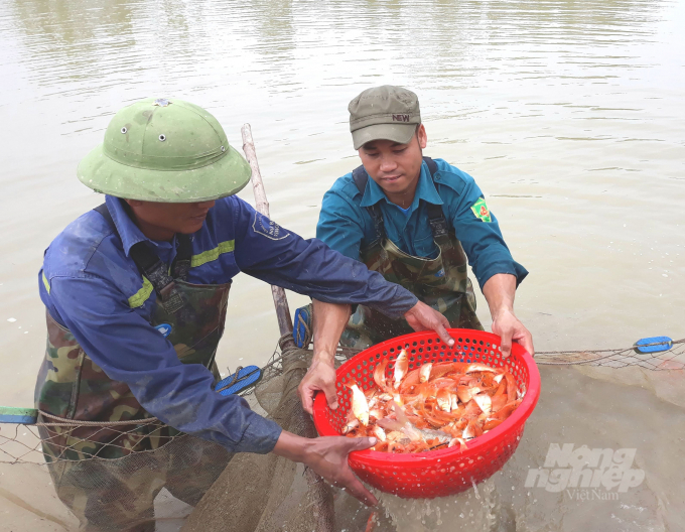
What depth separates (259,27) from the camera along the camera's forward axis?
18.5 meters

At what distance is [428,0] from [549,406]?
72.5 ft

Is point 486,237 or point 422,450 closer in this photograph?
point 422,450

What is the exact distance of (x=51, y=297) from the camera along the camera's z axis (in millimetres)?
2207

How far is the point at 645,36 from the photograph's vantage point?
14680 millimetres

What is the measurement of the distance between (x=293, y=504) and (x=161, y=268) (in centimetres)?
128

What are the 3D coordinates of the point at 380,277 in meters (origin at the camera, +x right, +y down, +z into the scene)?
(0.20, 0.06, 3.00)

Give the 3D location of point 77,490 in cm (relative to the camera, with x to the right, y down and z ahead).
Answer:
(-122, 103, 263)

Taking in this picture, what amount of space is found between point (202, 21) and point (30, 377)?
17.9m

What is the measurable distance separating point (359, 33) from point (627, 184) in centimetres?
1214

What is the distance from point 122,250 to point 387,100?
4.99 ft

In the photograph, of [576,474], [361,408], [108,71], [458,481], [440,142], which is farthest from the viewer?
[108,71]

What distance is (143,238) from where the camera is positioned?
7.25ft

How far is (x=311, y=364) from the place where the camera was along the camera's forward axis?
2.92 metres

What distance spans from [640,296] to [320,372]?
3716 millimetres

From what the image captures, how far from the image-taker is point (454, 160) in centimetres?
808

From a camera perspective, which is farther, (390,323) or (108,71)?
(108,71)

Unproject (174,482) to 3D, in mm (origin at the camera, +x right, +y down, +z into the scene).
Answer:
(-821, 1058, 2793)

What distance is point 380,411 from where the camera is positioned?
283cm

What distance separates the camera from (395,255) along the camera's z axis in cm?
333

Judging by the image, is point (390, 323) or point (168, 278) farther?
point (390, 323)

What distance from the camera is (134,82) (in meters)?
12.0

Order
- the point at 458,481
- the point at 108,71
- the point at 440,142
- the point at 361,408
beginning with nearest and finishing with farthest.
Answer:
the point at 458,481 → the point at 361,408 → the point at 440,142 → the point at 108,71
